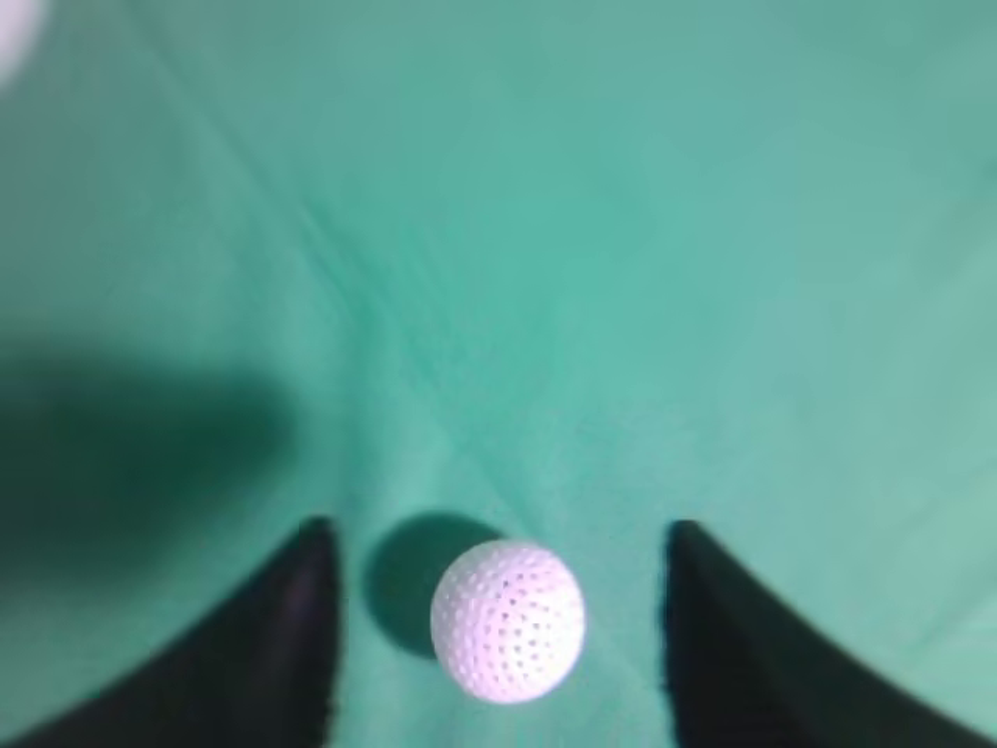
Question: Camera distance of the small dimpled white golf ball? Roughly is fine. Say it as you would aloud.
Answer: eight inches

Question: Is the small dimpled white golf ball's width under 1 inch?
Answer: no

